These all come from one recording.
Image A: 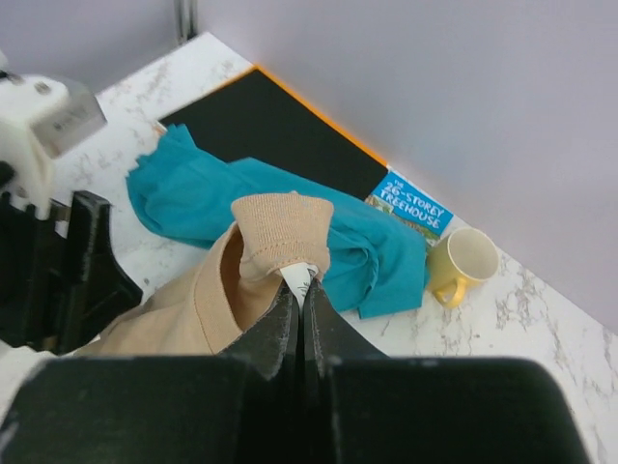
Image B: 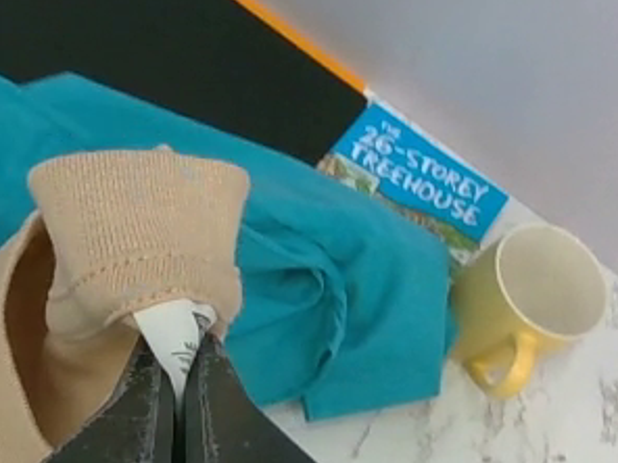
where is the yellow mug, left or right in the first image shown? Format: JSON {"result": "right"}
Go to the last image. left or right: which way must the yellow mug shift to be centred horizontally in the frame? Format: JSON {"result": "left"}
